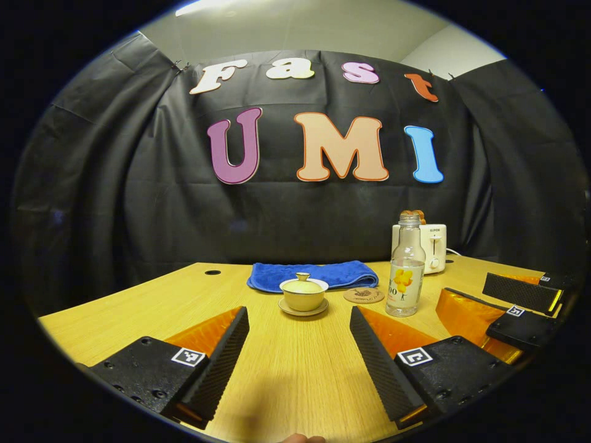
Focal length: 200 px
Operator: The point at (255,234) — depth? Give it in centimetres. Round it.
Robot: 70 centimetres
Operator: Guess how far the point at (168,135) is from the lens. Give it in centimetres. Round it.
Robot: 63 centimetres
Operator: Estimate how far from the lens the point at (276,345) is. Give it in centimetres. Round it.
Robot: 21 centimetres
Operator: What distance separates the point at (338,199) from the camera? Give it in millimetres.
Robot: 663 millimetres
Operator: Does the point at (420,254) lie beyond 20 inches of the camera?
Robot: nope
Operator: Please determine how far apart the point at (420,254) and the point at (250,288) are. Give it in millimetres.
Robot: 381 millimetres
